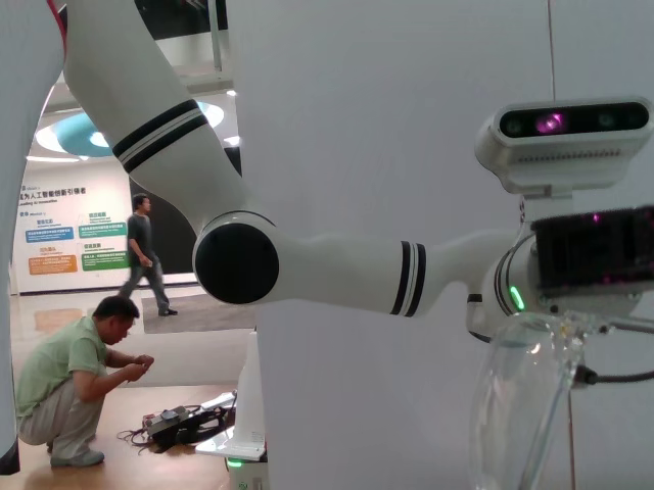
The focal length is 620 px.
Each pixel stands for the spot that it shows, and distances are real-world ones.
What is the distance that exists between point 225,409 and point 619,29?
2.35 meters

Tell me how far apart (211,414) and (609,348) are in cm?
219.5

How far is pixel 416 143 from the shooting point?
0.72 meters

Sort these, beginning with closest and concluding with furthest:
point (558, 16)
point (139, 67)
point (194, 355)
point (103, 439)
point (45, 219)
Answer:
point (139, 67), point (558, 16), point (103, 439), point (194, 355), point (45, 219)

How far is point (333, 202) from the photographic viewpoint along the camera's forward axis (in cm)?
74.7

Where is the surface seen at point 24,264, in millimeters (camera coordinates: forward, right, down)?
(5108, -2532, 148)

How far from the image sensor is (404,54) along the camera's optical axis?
28.07 inches

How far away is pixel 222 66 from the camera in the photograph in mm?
3593

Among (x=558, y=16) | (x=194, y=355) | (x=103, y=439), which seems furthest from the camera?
(x=194, y=355)

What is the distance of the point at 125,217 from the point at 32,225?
75.5 cm

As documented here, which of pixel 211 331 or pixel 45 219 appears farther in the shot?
pixel 45 219

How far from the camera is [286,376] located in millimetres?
783

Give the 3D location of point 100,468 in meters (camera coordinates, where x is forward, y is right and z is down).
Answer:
(2.410, -0.899, 0.854)

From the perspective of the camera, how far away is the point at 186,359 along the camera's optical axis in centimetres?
370.0

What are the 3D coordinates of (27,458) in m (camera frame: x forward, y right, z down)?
(2.518, -1.237, 0.857)

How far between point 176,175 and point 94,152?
194.31 inches

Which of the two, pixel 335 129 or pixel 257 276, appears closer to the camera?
pixel 257 276

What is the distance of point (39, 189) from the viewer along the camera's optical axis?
5192 millimetres

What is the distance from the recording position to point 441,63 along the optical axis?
704 millimetres

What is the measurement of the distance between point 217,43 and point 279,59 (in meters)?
2.83

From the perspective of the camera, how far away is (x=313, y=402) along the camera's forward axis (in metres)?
0.78

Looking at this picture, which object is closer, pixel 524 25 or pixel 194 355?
pixel 524 25

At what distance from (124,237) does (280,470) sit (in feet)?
15.47
